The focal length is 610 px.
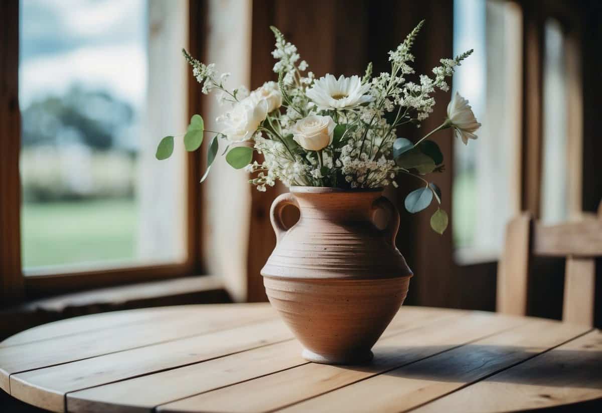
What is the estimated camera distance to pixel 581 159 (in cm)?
407

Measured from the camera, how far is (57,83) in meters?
2.89

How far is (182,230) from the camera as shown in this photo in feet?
7.20

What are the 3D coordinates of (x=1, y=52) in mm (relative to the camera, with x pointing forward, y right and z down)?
(1650, -809, -415)

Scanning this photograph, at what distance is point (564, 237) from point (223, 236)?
111cm

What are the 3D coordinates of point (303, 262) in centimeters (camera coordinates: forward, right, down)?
(96, 0, 9)

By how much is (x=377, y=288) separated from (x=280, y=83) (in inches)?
14.6

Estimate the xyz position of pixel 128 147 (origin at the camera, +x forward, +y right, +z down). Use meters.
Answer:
(4.34, -1.23, -0.42)

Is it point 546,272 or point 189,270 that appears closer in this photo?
point 189,270

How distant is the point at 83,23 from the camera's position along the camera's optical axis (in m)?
3.23

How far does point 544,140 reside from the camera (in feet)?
12.4

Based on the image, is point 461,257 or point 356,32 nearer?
point 356,32

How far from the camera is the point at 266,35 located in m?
2.09

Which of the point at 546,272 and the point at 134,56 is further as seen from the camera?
the point at 546,272

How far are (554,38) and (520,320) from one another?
320 centimetres

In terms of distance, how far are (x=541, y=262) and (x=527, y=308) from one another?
2.26 metres

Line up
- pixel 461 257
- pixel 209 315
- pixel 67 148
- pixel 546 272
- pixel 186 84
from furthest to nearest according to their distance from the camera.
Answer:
pixel 67 148
pixel 546 272
pixel 461 257
pixel 186 84
pixel 209 315

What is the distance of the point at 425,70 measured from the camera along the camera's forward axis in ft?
8.48

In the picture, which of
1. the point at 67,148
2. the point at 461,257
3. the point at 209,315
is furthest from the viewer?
the point at 67,148

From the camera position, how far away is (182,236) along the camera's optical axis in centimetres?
220

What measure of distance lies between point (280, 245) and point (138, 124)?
63.4 inches

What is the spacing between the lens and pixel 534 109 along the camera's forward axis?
3.66 m

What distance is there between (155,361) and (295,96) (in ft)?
1.67
